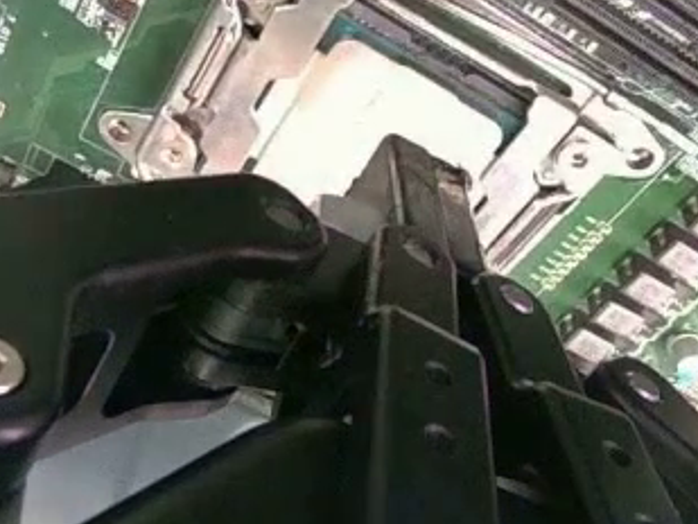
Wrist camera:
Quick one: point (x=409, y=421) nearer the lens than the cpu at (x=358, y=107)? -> yes
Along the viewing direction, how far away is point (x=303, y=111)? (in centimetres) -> Its depth is about 17.9 centimetres.
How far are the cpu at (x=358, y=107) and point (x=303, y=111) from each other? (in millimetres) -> Close to 11 millimetres.
